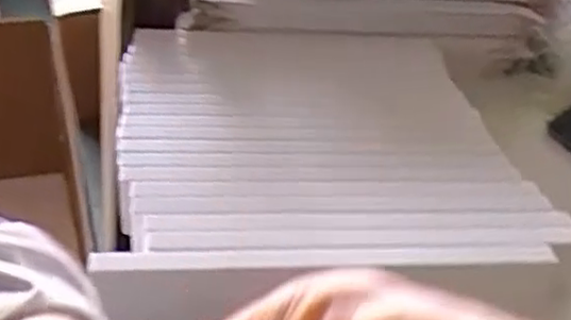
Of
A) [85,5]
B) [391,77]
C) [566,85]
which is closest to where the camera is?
[566,85]

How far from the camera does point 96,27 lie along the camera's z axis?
2043 millimetres

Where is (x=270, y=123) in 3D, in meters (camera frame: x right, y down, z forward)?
(-0.017, -0.044, 0.897)

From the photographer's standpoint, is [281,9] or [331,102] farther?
[331,102]

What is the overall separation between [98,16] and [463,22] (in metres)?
1.383

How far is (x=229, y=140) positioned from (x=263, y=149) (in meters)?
0.044

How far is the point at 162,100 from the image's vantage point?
926mm

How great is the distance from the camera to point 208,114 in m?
0.918

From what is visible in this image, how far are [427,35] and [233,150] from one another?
0.291 m

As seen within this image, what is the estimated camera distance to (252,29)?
772mm

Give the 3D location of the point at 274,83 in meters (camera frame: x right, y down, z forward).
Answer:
(-0.011, -0.086, 0.832)

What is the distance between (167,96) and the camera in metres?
0.915

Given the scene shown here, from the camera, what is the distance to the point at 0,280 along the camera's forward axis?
256 millimetres

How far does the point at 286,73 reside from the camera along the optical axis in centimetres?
83.3

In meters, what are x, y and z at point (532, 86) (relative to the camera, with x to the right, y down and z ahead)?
(0.271, -0.081, 0.794)

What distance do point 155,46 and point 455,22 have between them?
332 mm

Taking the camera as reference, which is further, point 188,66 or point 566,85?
point 188,66

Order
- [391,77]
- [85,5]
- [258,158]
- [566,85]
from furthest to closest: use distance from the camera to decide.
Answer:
[85,5] → [258,158] → [391,77] → [566,85]

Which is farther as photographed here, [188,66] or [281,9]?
[188,66]

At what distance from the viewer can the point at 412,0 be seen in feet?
2.555

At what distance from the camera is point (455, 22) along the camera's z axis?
2.526ft

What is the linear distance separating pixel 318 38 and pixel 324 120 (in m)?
0.146

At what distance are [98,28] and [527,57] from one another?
4.816 feet
